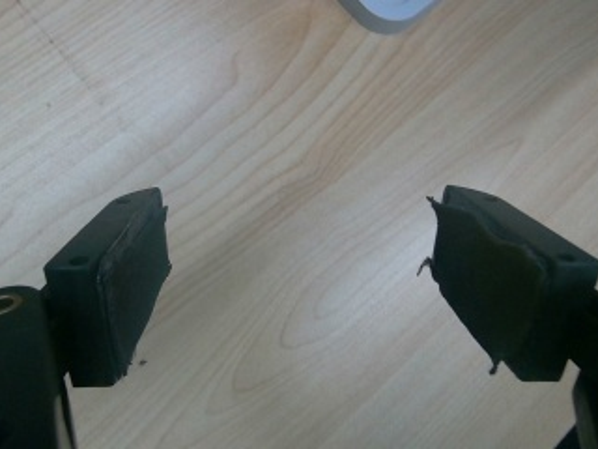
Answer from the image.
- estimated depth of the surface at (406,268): 0.212 m
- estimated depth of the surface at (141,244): 0.086 m
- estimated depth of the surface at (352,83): 0.223 m
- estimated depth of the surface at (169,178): 0.197 m
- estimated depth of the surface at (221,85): 0.209 m
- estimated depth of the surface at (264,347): 0.193 m
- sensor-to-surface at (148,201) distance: 0.096 m
